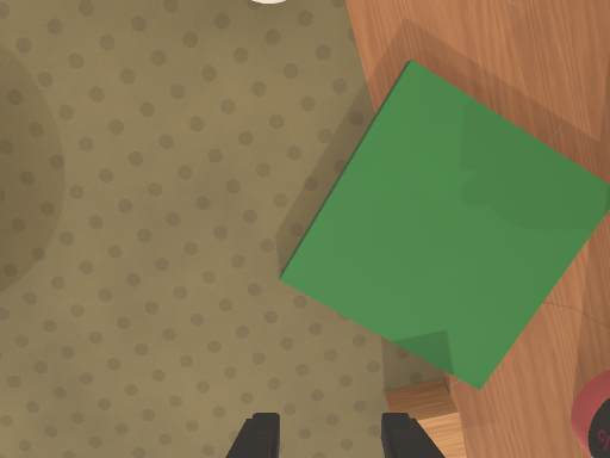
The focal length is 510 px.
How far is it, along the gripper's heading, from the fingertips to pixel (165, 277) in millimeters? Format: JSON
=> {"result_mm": 108}
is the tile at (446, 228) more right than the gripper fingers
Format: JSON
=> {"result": true}
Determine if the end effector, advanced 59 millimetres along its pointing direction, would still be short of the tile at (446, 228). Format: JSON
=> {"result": true}
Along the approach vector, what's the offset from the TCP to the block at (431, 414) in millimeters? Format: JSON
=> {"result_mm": 83}
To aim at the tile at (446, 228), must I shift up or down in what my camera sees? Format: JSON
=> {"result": "up"}
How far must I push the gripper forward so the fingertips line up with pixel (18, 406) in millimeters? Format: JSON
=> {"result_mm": 104}
